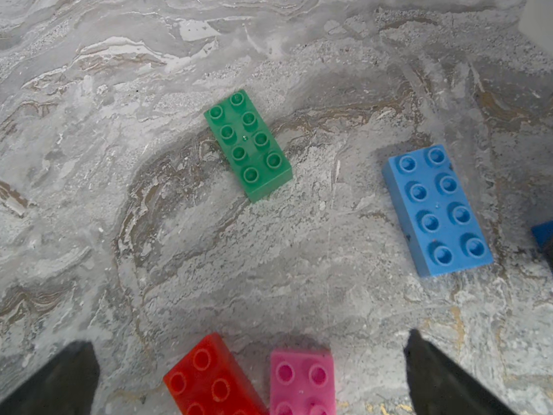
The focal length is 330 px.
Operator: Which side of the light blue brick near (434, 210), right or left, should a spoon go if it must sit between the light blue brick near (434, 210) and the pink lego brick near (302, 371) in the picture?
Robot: left
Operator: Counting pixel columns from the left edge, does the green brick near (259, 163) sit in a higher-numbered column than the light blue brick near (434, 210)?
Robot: no
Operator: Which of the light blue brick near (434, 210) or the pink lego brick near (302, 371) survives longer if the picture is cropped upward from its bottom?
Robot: the light blue brick
